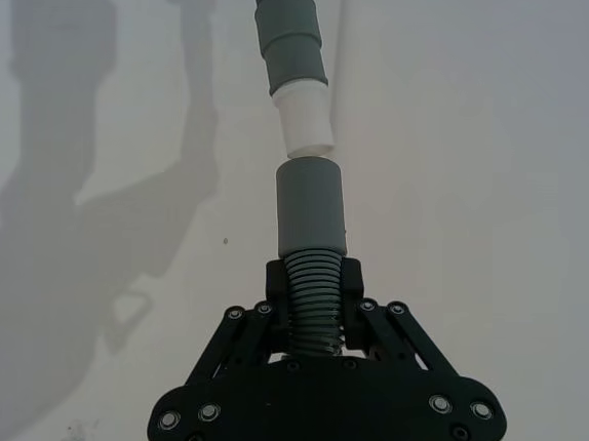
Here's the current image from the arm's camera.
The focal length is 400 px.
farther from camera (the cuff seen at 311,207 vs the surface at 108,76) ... the surface at 108,76
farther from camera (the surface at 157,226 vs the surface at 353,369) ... the surface at 157,226
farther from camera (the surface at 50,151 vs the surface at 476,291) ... the surface at 476,291
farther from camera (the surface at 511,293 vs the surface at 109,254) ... the surface at 511,293
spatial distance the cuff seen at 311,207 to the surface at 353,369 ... 7.4 centimeters
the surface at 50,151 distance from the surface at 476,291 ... 36.1 centimeters
